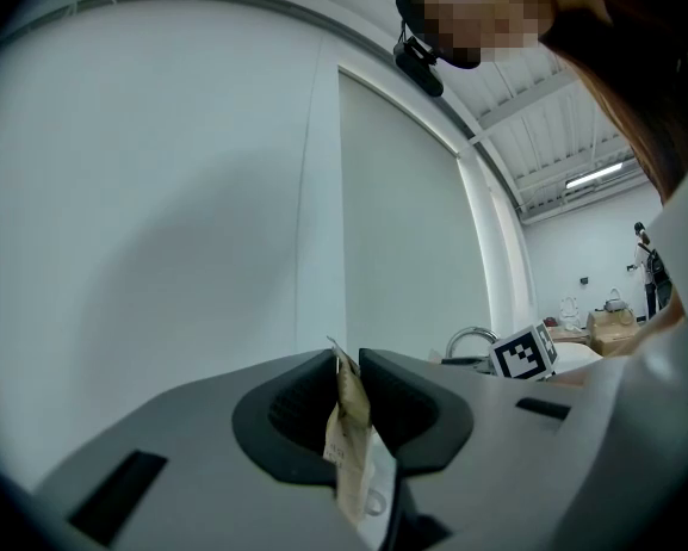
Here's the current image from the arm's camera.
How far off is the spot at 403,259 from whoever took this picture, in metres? about 0.74 m
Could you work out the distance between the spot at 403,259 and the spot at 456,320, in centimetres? about 52 cm
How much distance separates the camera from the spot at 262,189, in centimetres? about 31 cm
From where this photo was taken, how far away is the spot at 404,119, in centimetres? about 110 cm
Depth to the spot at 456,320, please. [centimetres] about 91 cm
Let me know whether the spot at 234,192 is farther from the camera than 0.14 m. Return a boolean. true
